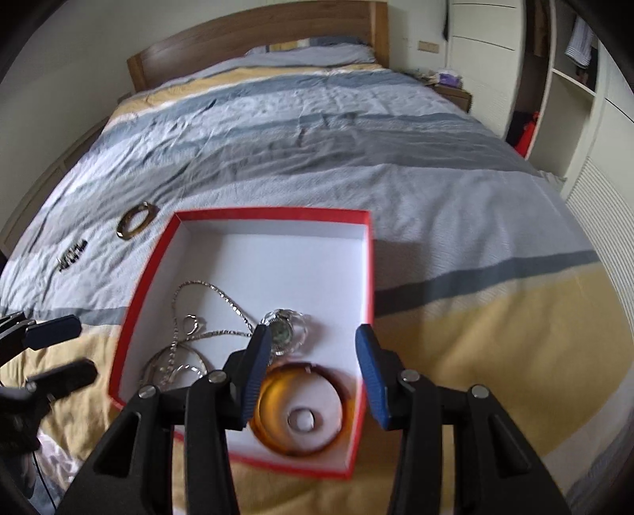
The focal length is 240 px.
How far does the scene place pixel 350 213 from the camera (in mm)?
205

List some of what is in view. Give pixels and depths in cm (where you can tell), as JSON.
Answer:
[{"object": "box", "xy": [274, 213], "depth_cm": 21.9}, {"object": "watch", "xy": [282, 331], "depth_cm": 18.2}, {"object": "wooden headboard", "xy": [254, 35]}]

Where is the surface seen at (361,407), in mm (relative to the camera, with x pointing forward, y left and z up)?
(128, -29, -86)

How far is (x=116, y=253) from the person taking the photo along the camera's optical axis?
0.882ft

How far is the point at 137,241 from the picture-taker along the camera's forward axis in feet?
0.910

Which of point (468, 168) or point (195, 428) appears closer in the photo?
point (195, 428)

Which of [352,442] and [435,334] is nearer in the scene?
[352,442]

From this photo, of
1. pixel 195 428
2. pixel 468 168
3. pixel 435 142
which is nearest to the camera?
pixel 195 428

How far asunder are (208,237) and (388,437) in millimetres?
256

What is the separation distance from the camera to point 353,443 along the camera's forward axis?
0.117 meters

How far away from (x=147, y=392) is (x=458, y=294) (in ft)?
0.726

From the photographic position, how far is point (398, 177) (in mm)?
287

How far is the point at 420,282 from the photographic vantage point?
0.198m

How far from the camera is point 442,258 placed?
20.7 cm

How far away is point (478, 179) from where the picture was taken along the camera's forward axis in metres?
0.281

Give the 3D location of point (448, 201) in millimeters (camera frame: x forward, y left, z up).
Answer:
(256, -164, 79)

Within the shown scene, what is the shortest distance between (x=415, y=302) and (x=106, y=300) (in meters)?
0.345

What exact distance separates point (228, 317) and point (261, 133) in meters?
0.385
